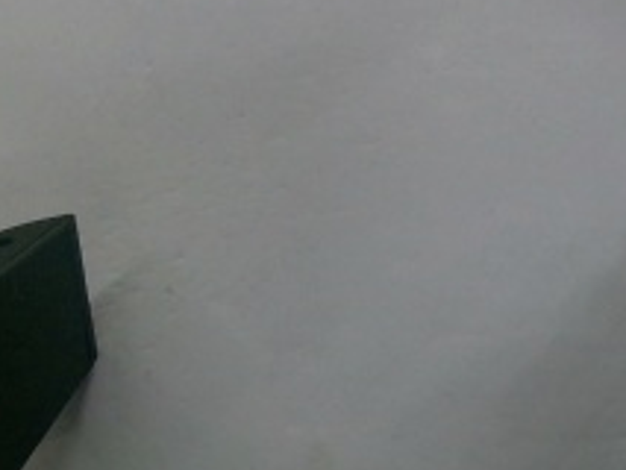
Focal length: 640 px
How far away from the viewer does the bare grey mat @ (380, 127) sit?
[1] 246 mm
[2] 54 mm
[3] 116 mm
3
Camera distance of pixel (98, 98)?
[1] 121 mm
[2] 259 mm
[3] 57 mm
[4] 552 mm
1
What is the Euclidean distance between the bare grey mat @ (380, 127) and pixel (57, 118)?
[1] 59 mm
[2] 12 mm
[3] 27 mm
1
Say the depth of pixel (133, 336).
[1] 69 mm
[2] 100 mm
2
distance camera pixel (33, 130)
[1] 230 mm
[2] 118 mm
2
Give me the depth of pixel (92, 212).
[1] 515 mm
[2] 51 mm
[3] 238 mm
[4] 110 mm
4
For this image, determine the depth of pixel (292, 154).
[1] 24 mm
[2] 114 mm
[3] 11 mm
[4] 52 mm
2
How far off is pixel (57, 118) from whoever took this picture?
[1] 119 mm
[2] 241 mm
1
